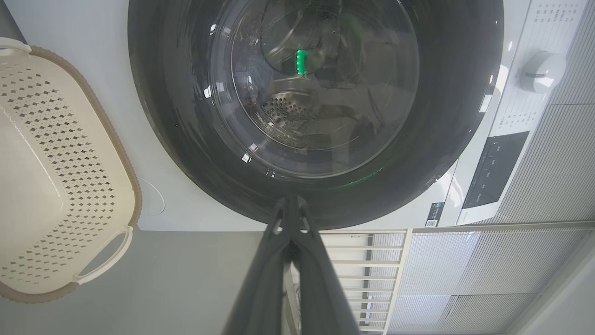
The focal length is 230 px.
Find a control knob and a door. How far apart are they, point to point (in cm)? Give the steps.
Control knob: pixel (542, 72), depth ≈ 27.7 cm
Door: pixel (186, 153), depth ≈ 33.6 cm
Difference in the image plane ≈ 50.1 cm
Depth difference = 33.6 − 27.7 = 5.9 cm
Straight-line distance = √(difference in the image plane² + depth difference²) = √(50.1² + 5.9²) = 50.4 cm
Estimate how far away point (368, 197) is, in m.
0.36
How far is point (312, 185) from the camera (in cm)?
37.7
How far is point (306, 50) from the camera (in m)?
0.30
